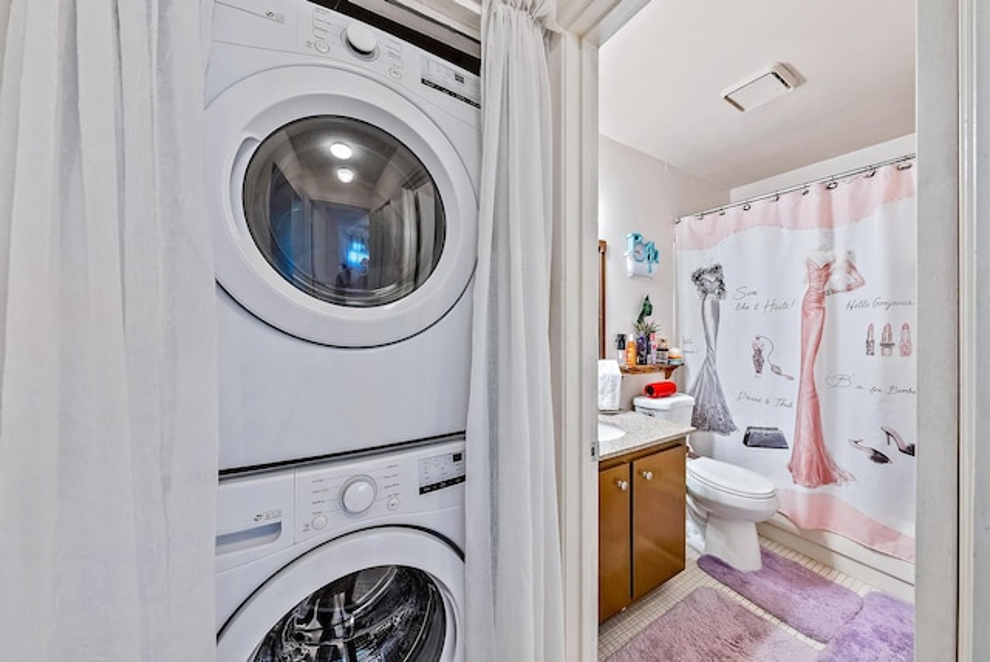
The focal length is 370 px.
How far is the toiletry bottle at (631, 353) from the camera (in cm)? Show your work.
Endpoints: (630, 334), (630, 367)
Real span ~ 19.8 cm
Span in pixels = 367 - 334 = 33 px
Depth = focal length * real span / span in pixels = 370 * 19.8 / 33 = 222.0 cm
